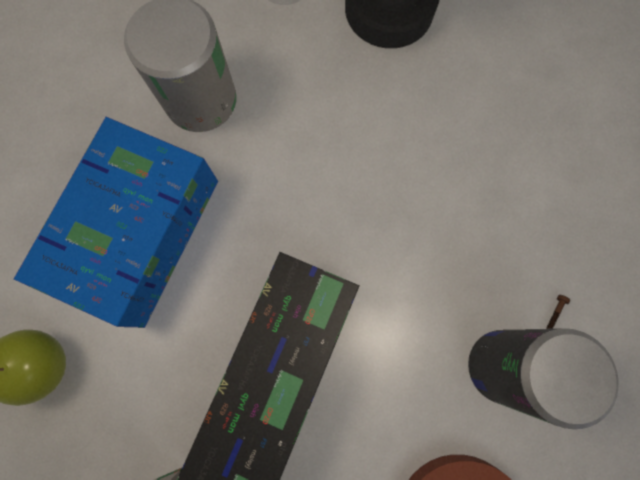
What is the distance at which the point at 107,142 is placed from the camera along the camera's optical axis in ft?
1.331

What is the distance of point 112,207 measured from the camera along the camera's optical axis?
1.294 ft

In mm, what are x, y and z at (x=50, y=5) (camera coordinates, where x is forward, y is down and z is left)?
(504, -250, 288)

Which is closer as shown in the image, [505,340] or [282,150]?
[505,340]

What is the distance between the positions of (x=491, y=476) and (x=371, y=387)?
4.76 inches

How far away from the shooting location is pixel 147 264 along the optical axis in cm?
38.5

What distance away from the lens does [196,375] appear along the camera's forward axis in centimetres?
43.1

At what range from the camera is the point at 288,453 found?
1.157 feet

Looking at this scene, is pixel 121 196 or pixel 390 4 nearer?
pixel 121 196

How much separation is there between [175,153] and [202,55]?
8.4cm

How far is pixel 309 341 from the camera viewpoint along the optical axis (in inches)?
14.52

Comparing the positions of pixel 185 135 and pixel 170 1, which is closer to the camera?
pixel 170 1

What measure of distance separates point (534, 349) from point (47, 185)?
45.7cm

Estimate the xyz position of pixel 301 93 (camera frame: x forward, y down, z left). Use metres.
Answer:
(0.487, -0.151, 0.019)

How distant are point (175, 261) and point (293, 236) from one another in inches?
4.46

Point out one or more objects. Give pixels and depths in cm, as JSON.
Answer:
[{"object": "bolt", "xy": [558, 310], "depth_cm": 43.8}]

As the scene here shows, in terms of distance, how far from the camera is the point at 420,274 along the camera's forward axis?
0.452m

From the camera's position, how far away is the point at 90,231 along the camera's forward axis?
0.390 meters
